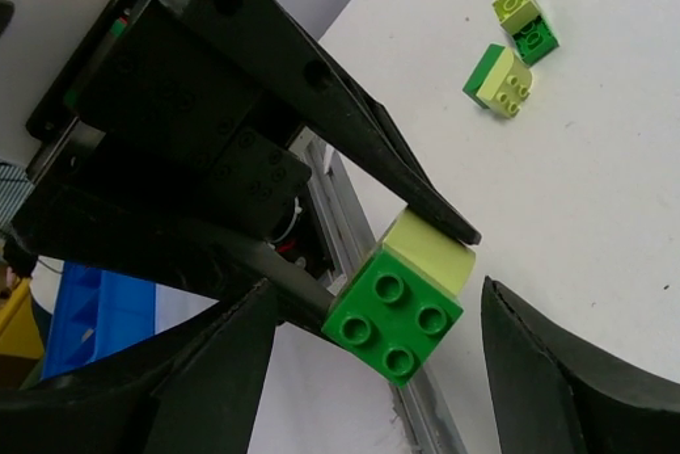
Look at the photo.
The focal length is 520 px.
Input: To slide the yellow-green lego @ (518, 8) horizontally in the image until it touches the dark green lego @ (392, 316), which way does the yellow-green lego @ (518, 8) move, left or right?
Output: left
Input: If the arm swaps the places of the yellow-green lego @ (518, 8) and the dark green lego @ (392, 316), which way does the dark green lego @ (392, 316) travel in the image, right or left?
Output: right
Input: If a fog effect that thickens with distance were added to this image, which of the yellow-green lego @ (518, 8) or the dark green lego @ (392, 316) would stay more clearly visible?
Output: the dark green lego
Input: Were the photo printed and hung upside down on a wall, which of the yellow-green lego @ (518, 8) or the yellow-green studded plastic brick @ (439, 257) would be seen nearer the ceiling?
Output: the yellow-green studded plastic brick
